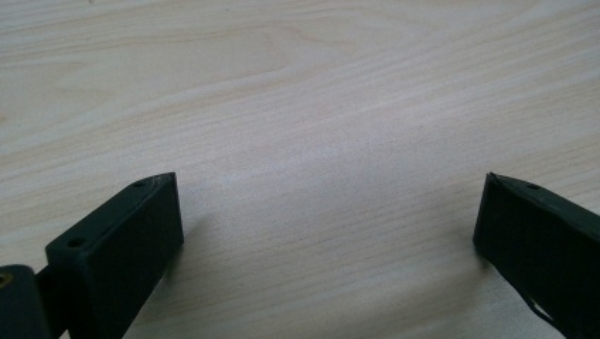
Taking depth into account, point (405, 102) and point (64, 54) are 15 cm apart.
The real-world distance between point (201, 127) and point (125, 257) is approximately 6 cm.
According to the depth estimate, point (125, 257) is 7 cm from the camera.
